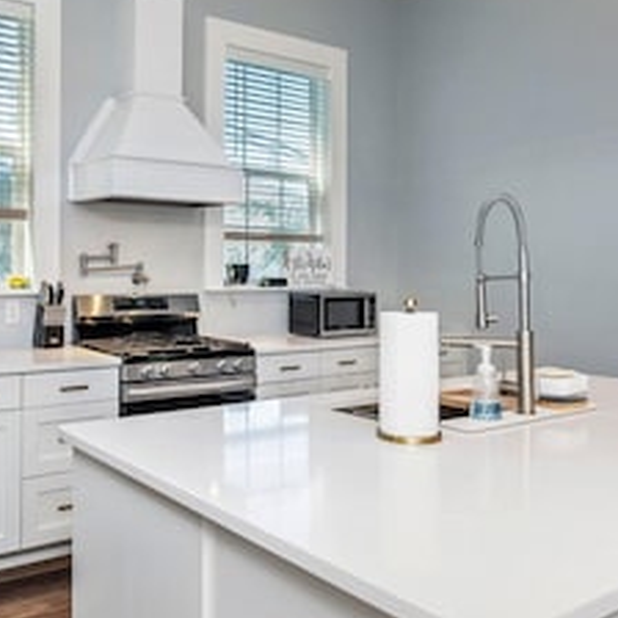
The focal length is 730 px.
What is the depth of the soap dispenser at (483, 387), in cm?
193.2
